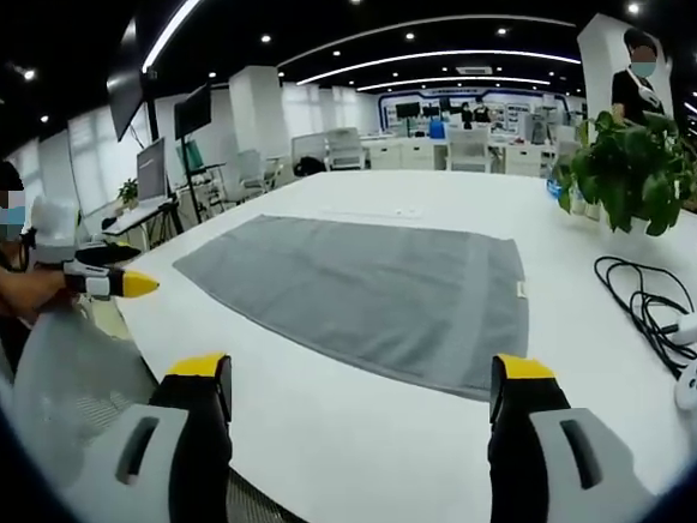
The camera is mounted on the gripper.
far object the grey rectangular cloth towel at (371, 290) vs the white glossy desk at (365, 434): The grey rectangular cloth towel
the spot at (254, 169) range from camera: 134.0 inches
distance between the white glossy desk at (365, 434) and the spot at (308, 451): 2.0 inches
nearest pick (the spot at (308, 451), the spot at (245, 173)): The spot at (308, 451)
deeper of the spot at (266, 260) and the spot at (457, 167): The spot at (457, 167)
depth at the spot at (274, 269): 18.1 inches
